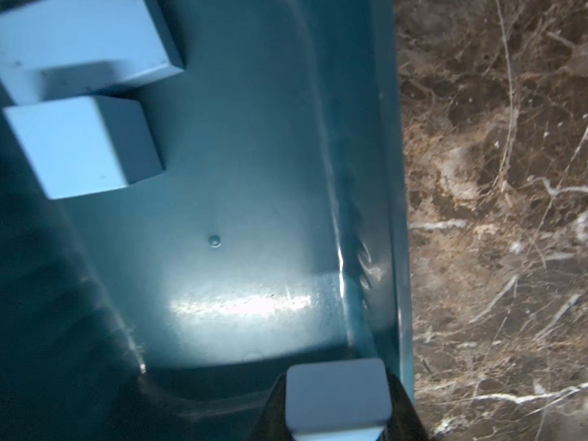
Q1. Is the separation between the light blue block seen at (336,393) and the tool tip below 4 cm?
A1. yes

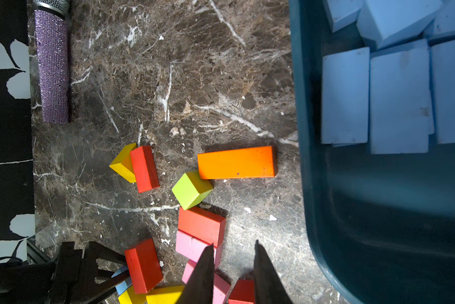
Q2. Is the separation between the dark teal tray seen at (313,184) and the tool tip below 10 cm?
A2. yes

